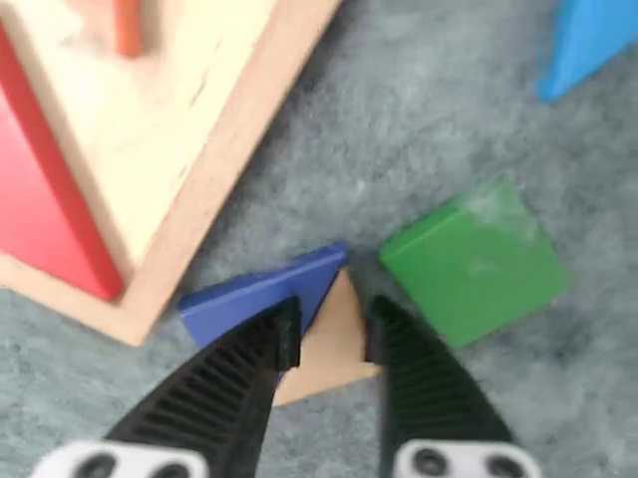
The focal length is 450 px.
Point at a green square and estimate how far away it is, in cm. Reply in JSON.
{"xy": [477, 264], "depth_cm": 11.6}
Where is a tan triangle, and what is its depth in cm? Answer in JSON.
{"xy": [333, 344], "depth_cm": 13.2}
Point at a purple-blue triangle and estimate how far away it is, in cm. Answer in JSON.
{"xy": [213, 311], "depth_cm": 12.5}
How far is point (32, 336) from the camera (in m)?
0.134
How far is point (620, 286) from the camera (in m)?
0.122
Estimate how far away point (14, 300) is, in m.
0.130
